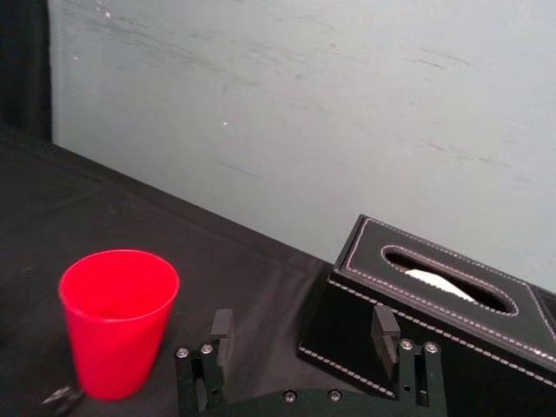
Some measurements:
point x=288, y=291 range from camera (inches) = 14.5
camera depth of point x=458, y=90 (inches) = 23.0
point x=288, y=291 to point x=484, y=404 straight line (inches) = 7.6
point x=484, y=404 observed depth (inches) = 9.6
closest between point x=76, y=380 and point x=433, y=236 = point x=76, y=380
camera range to point x=493, y=333 (inches) = 9.2
distance from camera to point x=442, y=335 (inches) = 9.3
